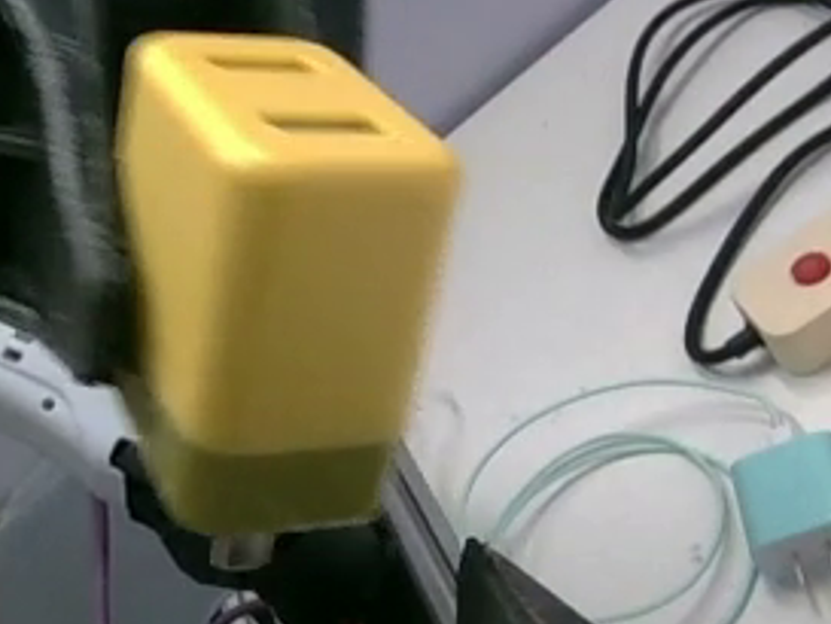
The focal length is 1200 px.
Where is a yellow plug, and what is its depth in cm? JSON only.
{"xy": [284, 193], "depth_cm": 10.9}
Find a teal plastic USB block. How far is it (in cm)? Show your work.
Pixel: (799, 494)
Endpoints: (785, 442), (820, 571)
Span in the image = √((820 - 785)² + (571 - 442)²) = 134 px
Real span ≈ 5.0 cm
Distance from the camera = focal length × real span / span in the image = 1200 × 5.0 / 134 = 44.8 cm
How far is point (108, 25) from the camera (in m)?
0.16
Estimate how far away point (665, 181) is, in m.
0.63
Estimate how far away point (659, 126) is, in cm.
65.8
